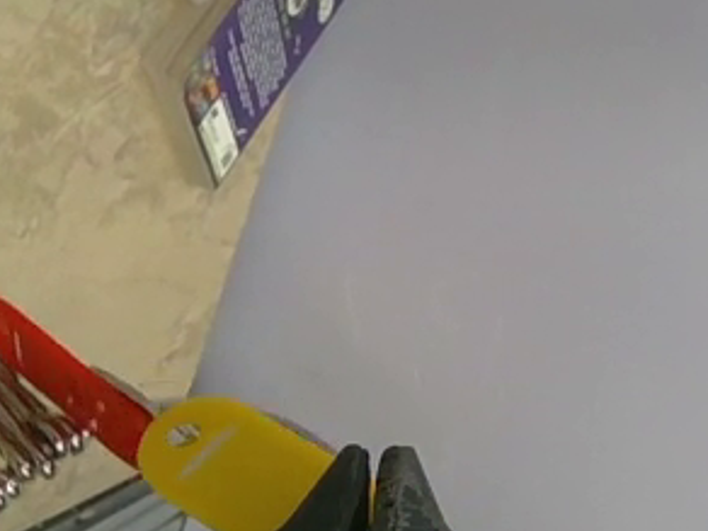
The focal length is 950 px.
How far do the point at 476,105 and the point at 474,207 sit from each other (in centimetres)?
8.3

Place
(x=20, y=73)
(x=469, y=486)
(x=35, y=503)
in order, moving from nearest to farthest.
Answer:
(x=20, y=73) < (x=35, y=503) < (x=469, y=486)

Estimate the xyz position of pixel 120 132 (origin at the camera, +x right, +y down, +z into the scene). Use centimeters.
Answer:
(-13.9, -7.9, 57.7)

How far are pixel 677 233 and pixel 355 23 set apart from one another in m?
0.32

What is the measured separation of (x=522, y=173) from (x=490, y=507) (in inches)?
11.12

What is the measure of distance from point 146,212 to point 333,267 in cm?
21.8

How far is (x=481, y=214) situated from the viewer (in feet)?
2.56

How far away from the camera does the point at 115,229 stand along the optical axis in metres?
0.62

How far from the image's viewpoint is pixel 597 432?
75.7 cm

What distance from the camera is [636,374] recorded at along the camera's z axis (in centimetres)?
74.5

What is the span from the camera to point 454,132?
782 mm

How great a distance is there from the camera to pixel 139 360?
0.71 m

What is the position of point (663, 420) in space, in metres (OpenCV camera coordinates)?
(0.249, 0.125, 0.740)

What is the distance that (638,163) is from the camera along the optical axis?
2.414 ft

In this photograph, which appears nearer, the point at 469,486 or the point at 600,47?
the point at 600,47

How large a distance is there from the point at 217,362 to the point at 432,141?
0.28 meters

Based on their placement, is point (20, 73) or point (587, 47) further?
point (587, 47)

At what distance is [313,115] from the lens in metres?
0.82

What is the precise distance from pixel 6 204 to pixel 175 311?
0.24 metres

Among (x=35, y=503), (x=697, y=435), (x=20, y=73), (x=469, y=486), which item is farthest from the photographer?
(x=469, y=486)

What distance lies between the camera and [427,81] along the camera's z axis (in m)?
0.79

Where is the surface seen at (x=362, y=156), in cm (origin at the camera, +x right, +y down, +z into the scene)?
(0.8, -9.2, 80.8)
